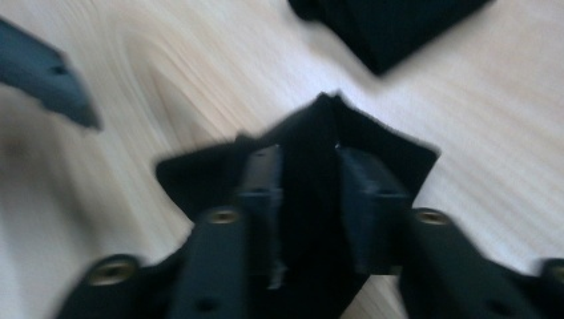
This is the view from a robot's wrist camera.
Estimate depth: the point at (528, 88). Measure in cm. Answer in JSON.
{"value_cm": 13.9}
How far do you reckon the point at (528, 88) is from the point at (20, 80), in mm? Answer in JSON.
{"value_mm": 199}
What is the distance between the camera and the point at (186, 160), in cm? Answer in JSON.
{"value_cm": 12.9}
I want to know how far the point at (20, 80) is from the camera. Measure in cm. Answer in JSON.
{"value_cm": 7.6}
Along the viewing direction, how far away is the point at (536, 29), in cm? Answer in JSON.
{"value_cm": 15.2}
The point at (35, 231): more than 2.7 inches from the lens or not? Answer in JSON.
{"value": true}
